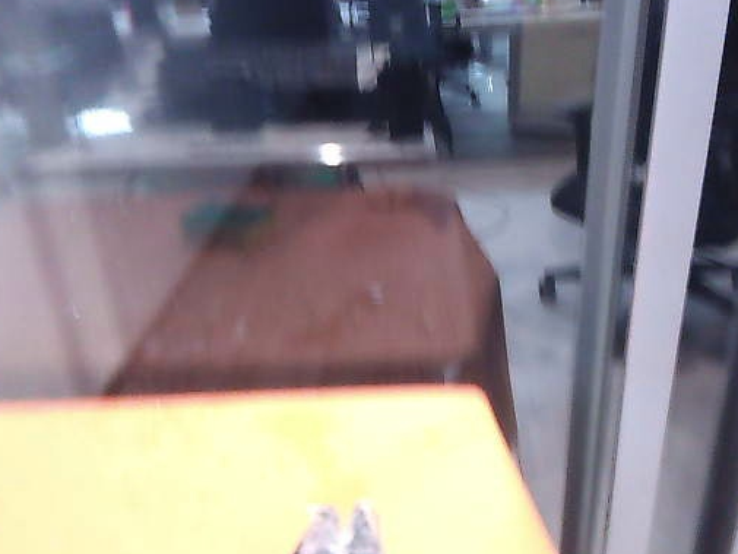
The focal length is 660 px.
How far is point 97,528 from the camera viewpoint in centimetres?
43.0

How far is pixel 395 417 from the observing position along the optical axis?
1.689ft

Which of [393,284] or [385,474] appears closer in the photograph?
[385,474]

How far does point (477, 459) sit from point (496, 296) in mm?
274

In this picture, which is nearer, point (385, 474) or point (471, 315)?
point (385, 474)

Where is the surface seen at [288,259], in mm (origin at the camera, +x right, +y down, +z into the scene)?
(-96, -21, 804)

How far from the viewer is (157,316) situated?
0.687m

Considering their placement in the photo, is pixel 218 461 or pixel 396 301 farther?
pixel 396 301

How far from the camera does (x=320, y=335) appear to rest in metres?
0.638

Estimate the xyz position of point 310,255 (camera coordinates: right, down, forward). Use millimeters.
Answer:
(-71, -27, 815)

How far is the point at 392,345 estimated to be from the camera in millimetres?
615

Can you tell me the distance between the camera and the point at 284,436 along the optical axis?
1.646ft

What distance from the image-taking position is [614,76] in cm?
50.3

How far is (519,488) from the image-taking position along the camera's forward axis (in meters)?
0.442

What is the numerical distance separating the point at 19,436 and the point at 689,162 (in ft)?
1.683

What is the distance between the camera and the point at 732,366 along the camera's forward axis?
0.532m

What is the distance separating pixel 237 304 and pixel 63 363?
6.57 inches

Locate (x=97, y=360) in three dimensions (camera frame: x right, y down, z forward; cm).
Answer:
(-24.5, 7.5, 62.3)

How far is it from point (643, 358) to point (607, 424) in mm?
182

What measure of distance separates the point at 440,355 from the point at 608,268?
167 millimetres

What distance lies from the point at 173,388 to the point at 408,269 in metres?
0.299
